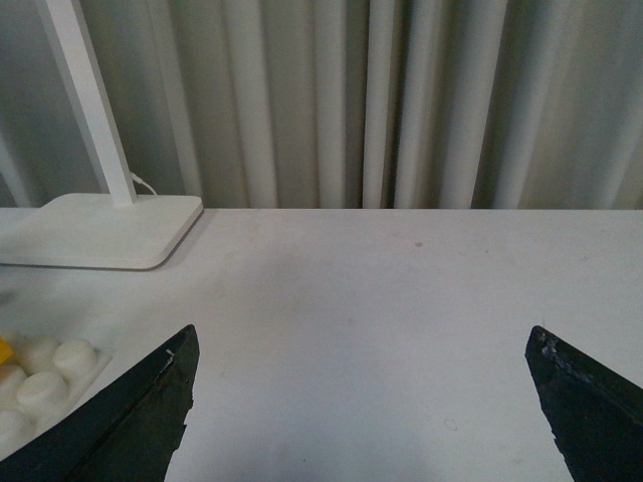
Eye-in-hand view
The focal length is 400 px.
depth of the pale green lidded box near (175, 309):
not in this picture
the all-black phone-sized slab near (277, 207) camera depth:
can't see any all-black phone-sized slab
flat white slab in view:
yes
est. distance the surface at (340, 49) to the surface at (550, 387):
0.48 meters
closest between the upright pole and the surface at (465, 421):
the surface at (465, 421)
